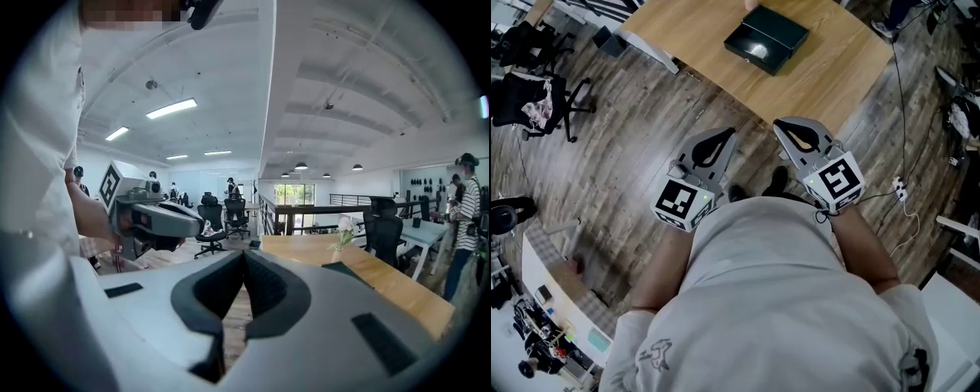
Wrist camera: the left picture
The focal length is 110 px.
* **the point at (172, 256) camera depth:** 1.8 meters
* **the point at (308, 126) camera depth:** 3.6 meters
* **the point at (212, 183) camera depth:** 5.3 meters
